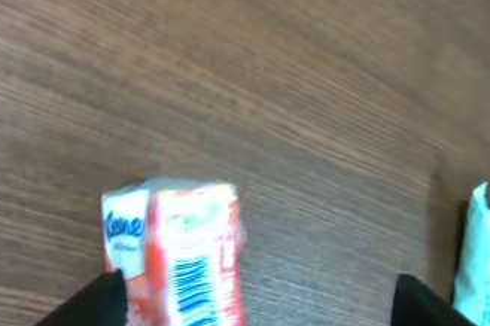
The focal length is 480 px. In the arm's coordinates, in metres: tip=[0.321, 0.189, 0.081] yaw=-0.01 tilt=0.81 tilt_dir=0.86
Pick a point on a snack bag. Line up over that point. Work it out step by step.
Snack bag: at (172, 249)
Where the gripper would land: (173, 270)
Gap right in the picture ≈ 0.000 m
Gap up in the picture ≈ 0.006 m
Picture right, in the arm's axes = (cos(yaw), sin(yaw)) = (cos(-0.01), sin(-0.01)) = (1.000, -0.010)
Picture up, in the arm's axes = (-sin(yaw), cos(yaw)) = (0.010, 1.000)
Move = gap right * picture right + gap up * picture up = 0.000 * (1.000, -0.010) + 0.006 * (0.010, 1.000) = (0.000, 0.006) m
New position = tip + move = (0.321, 0.189) + (0.000, 0.006) = (0.321, 0.195) m
Length of the move = sqrt(0.000^2 + 0.006^2) = 0.006 m
Lined up already (within 0.02 m)? 0.006 < 0.02, so yes
